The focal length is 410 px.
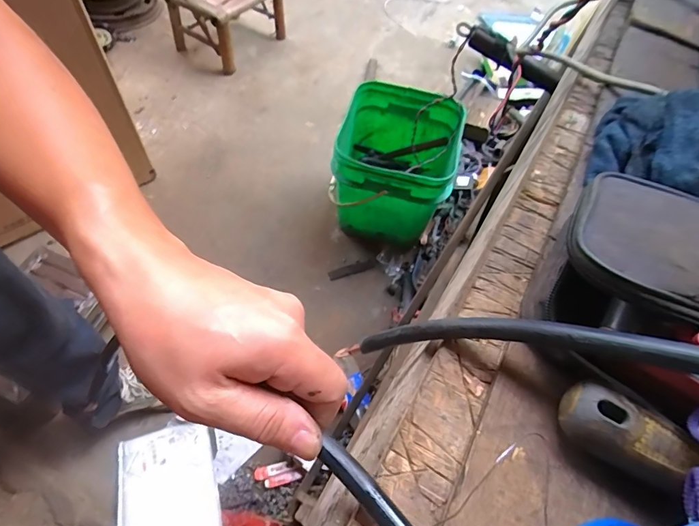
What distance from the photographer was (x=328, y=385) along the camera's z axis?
0.672 feet

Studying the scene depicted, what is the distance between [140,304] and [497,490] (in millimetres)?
191

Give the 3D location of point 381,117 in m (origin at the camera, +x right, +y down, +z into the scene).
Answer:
(0.090, -0.416, 1.179)

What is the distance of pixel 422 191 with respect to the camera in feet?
3.20

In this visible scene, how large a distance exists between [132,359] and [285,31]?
1878mm

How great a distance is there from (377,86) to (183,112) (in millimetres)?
823

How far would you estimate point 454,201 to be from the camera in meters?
1.23

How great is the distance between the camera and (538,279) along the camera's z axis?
0.832 feet

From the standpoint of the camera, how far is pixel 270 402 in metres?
0.20

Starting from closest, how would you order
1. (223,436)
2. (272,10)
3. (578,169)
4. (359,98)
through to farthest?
(578,169) → (223,436) → (359,98) → (272,10)

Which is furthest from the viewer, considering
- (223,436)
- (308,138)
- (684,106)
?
(308,138)

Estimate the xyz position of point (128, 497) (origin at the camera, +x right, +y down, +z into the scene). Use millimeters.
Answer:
(-464, 490, 870)

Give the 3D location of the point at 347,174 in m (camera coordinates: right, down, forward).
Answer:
(-0.007, -0.219, 1.016)

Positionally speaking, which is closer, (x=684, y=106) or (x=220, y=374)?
(x=220, y=374)

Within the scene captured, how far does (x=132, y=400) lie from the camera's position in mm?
908

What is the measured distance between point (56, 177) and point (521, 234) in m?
0.29

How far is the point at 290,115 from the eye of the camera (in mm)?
1551

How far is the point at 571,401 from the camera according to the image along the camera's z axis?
206mm

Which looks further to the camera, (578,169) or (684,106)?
(578,169)

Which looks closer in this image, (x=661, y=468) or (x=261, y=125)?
(x=661, y=468)

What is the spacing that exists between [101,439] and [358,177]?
2.803ft

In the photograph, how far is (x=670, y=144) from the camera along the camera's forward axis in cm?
26.5

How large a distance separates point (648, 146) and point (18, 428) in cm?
122.6
